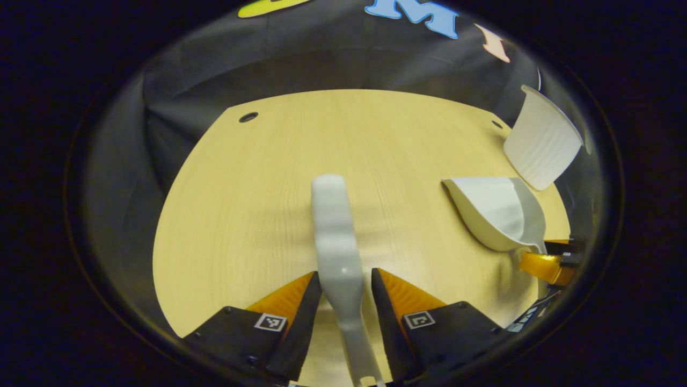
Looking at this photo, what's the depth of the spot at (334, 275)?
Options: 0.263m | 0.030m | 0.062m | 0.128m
0.128m
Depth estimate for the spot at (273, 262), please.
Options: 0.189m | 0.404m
0.189m
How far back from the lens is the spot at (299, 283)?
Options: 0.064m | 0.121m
0.121m
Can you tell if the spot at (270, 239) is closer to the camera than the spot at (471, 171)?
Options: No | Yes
Yes
